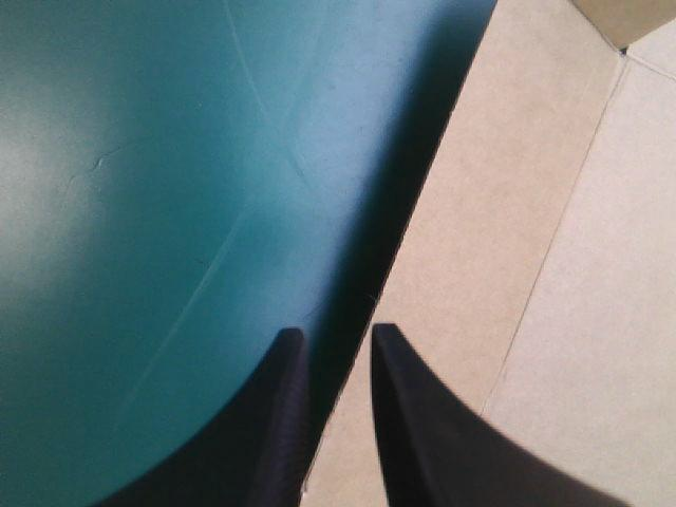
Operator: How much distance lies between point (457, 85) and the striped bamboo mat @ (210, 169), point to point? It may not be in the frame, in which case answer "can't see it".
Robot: can't see it
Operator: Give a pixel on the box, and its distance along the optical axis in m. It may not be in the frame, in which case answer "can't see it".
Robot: (560, 243), 0.261 metres
